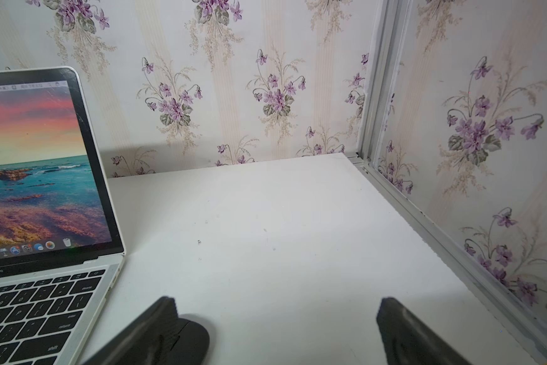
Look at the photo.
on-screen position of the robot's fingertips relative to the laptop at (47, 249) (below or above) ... below
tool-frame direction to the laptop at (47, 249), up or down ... down
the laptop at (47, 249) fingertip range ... 320 mm
